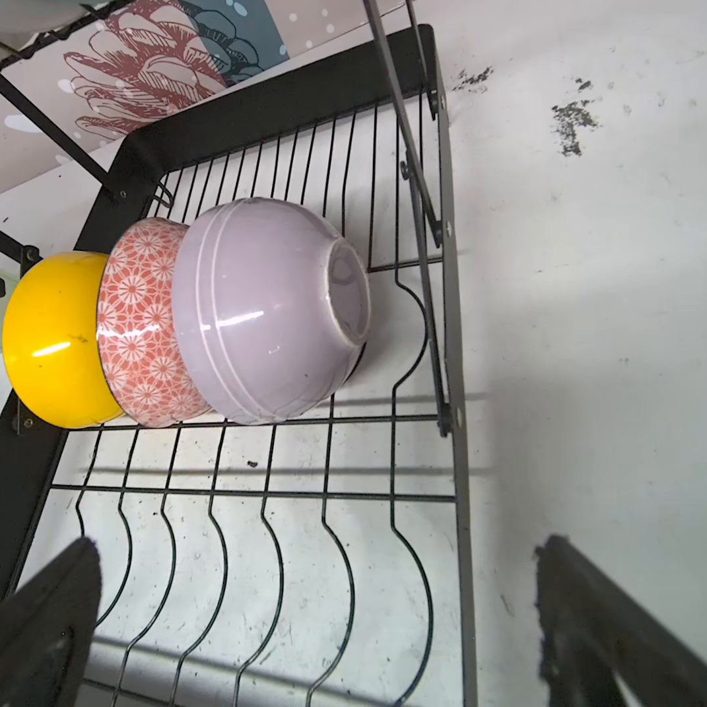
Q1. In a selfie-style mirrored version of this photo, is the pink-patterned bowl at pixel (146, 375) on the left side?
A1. no

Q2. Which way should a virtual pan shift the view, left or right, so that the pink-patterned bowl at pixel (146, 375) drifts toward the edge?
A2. right

